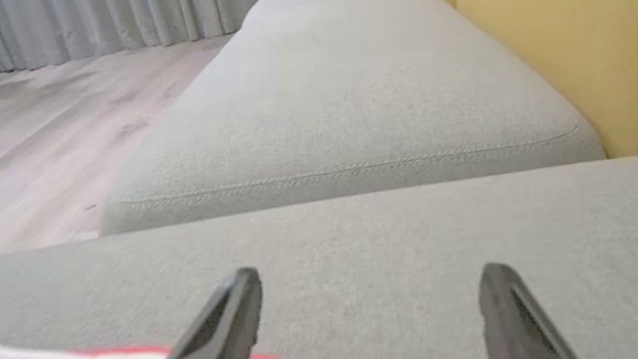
Prompt: Guess how far the spot at (612, 123) is from the lens. Tell me briefly.
Response: Roughly 56.7 centimetres.

Prompt: When you look at this picture and think about how far things are from the camera, which would you say is nearer, the spot at (78, 214) or the spot at (355, 97)? Tell me briefly.
Response: The spot at (355, 97) is closest.

Prompt: Give the depth of the spot at (605, 88) relative to the camera. Tell me briefly.
Response: I'd estimate 57.7 centimetres.

Prompt: What's the distance between the spot at (42, 127) and the spot at (436, 352)? Tell me briefly.
Response: Just about 236.0 centimetres.

Prompt: distance between the spot at (626, 281) and the spot at (355, 97)? Tell me briefly.
Response: Looks like 43.9 centimetres.

Prompt: which one is more distant the spot at (42, 127) or the spot at (436, 352)
Tell me briefly.
Response: It would be the spot at (42, 127).

Prompt: Estimate the distance between the camera and the spot at (626, 281). Tell me briefly.
Response: About 25.2 centimetres.

